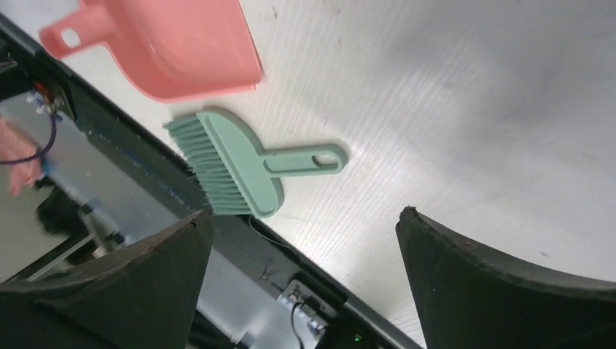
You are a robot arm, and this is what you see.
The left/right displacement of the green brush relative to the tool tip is seven centimetres to the left.
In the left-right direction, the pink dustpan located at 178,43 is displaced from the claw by ten centimetres to the left.
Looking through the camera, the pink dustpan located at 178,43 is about twenty-five centimetres away.
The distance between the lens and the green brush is thirty centimetres.
